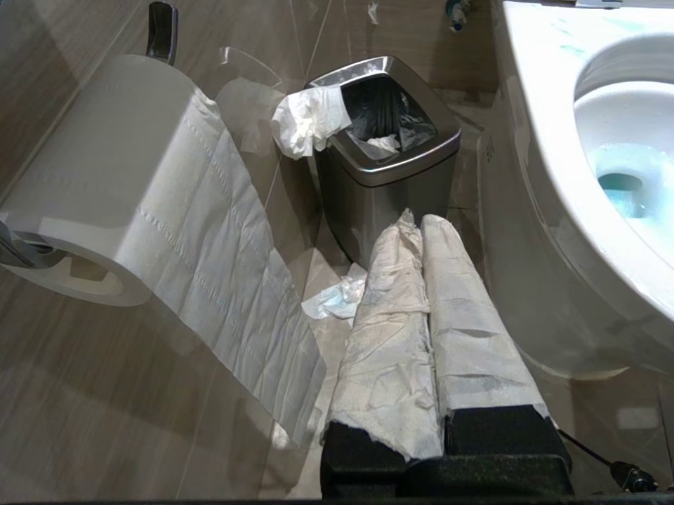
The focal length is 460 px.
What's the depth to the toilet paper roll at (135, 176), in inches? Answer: 8.2 inches.
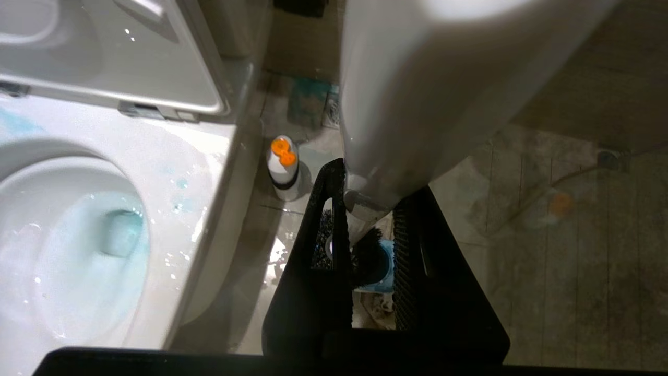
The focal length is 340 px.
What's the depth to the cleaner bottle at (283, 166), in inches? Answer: 23.7 inches.
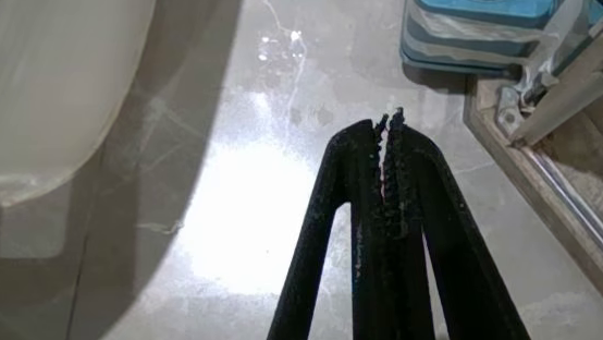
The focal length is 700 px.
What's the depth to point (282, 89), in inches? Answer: 26.5 inches.
